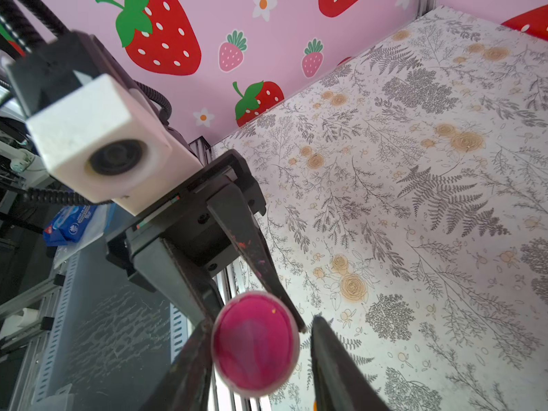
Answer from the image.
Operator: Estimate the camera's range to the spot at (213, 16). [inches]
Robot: 20.8 in
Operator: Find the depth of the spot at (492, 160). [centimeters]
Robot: 39.7 cm
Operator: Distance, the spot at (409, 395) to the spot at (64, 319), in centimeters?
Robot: 76.6 cm
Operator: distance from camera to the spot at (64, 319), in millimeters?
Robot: 570 mm
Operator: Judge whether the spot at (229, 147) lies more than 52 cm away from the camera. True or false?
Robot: true
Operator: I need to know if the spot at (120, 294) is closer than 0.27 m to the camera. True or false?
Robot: false
